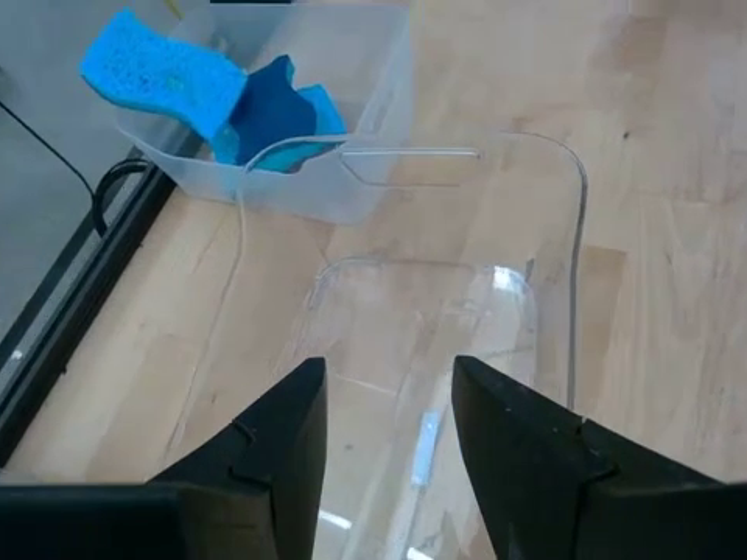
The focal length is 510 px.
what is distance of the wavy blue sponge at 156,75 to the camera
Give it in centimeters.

35.6

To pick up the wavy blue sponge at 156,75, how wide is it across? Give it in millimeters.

56

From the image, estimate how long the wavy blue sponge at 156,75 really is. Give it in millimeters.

107

